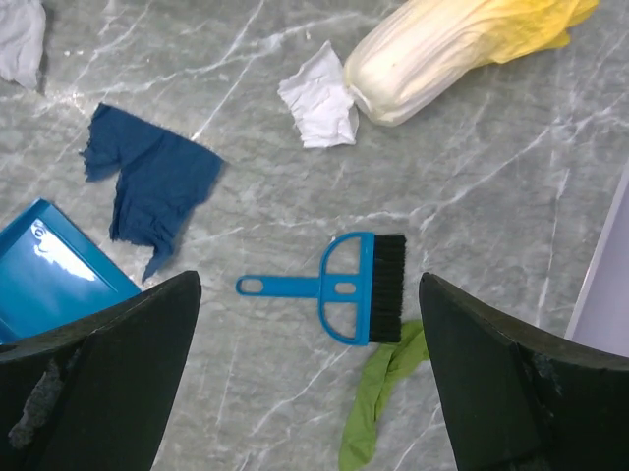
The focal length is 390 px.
[request] What's the straight distance from point (545, 222) over to point (430, 145)?
a. 38 mm
b. 73 mm
c. 272 mm
d. 141 mm
[reply] d. 141 mm
[request] Which sits in front relative to the camera, point (369, 52) or point (462, 78)?
a. point (369, 52)
b. point (462, 78)
[reply] a. point (369, 52)
[request] Does the gap between the lens and point (545, 222) exceed 200 mm?
a. No
b. Yes
[reply] b. Yes
[request] How far away does point (379, 203) sit from the point where this was shot?
a. 363 mm
b. 745 mm
[reply] a. 363 mm
[request] Looking at this photo, is point (88, 438) or point (608, 214) farther from where the picture was taken?
a. point (608, 214)
b. point (88, 438)
[reply] a. point (608, 214)
[request] What's the camera depth reading for point (430, 145)?
a. 128 mm
b. 364 mm
c. 614 mm
d. 216 mm
[reply] b. 364 mm
